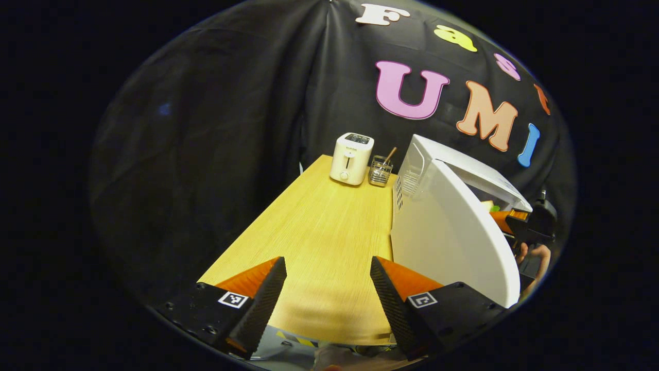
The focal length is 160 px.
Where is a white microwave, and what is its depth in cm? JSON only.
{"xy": [463, 175], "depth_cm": 25.6}
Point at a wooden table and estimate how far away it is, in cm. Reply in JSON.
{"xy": [319, 232], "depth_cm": 37.2}
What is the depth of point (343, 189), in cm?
55.7
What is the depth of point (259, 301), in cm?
6.7
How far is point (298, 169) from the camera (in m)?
0.86
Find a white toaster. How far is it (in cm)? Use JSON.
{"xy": [351, 158], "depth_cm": 52.4}
